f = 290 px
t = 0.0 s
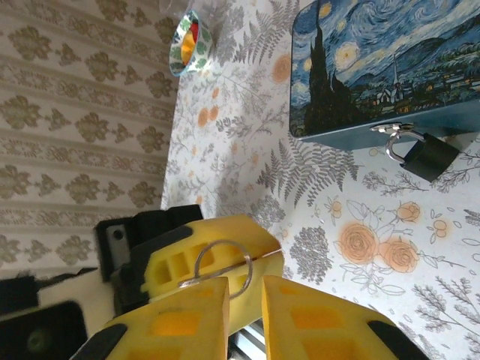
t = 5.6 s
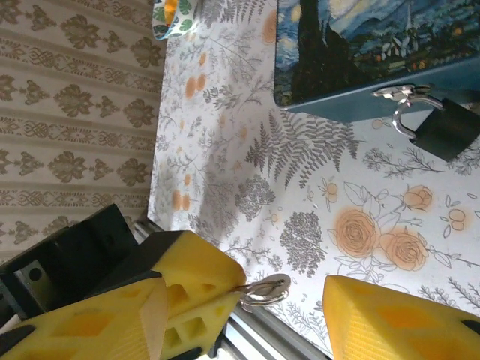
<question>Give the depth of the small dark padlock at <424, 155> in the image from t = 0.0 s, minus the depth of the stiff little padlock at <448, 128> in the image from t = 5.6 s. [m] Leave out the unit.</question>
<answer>0.051</answer>
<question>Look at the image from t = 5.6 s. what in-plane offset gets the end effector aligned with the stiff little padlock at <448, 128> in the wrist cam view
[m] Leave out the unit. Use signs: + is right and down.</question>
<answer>+0.122, -0.025</answer>
